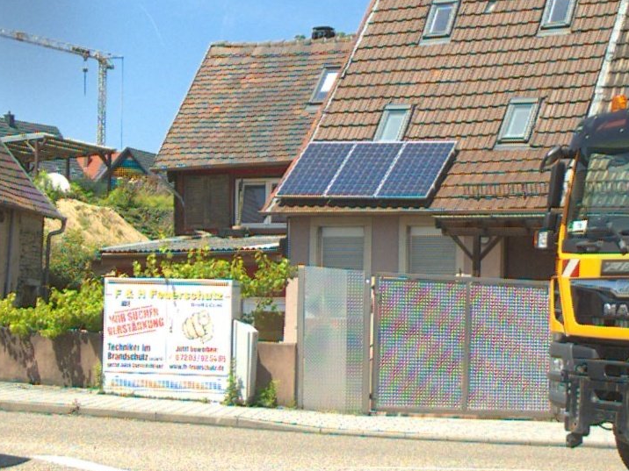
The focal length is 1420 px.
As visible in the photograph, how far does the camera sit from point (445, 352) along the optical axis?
64.9 feet

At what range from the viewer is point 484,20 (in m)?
27.6

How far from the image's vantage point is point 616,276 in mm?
11182

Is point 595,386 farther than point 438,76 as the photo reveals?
No

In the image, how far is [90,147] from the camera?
174ft

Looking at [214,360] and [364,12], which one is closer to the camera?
[214,360]

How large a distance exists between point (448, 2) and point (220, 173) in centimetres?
613

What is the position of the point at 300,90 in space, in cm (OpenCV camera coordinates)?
(-32, -300, 3094)

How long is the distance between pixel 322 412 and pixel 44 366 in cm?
412

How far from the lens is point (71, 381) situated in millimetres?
19979

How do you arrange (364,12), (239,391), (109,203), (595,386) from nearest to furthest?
(595,386), (239,391), (364,12), (109,203)

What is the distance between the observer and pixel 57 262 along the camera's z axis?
36508 millimetres

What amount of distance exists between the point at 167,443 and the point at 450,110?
43.8 ft

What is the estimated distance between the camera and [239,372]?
18941mm

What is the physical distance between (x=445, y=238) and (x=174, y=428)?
9497mm

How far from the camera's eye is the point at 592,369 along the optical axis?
37.5 ft

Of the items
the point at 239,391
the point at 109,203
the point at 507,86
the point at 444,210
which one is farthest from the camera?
the point at 109,203

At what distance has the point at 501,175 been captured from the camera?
24.6 m

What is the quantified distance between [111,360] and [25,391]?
1216 mm

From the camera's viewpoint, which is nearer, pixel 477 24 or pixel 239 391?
pixel 239 391

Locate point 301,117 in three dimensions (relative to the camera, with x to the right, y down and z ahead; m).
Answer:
(-0.27, -2.40, 30.36)

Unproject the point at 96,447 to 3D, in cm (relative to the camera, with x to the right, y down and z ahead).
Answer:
(-208, 193, 1339)

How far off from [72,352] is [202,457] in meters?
7.56
